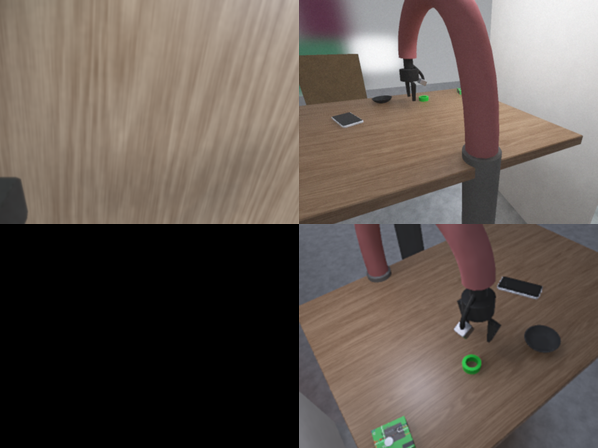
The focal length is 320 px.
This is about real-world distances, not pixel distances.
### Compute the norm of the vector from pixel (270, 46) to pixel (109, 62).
About 4.6 centimeters

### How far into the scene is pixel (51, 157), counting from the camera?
About 10.9 centimeters

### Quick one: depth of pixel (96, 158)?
About 10.9 centimeters

